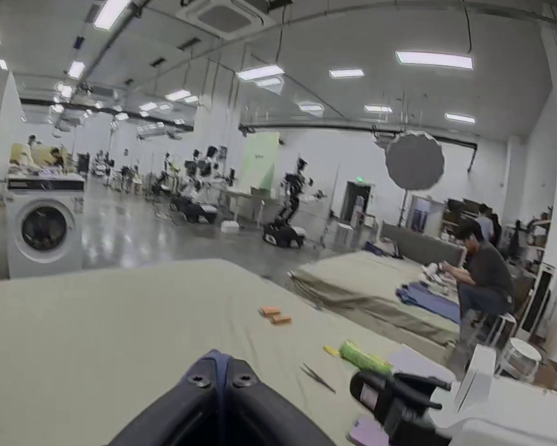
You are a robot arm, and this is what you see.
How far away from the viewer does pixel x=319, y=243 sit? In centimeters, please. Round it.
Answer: 522 cm
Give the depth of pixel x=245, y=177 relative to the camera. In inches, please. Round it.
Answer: 236 in
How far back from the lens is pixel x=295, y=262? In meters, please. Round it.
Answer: 3.71 m
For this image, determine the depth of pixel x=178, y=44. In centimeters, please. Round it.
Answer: 678 cm
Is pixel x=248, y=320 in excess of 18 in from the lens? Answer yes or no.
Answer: Yes
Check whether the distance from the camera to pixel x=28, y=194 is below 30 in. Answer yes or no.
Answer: No
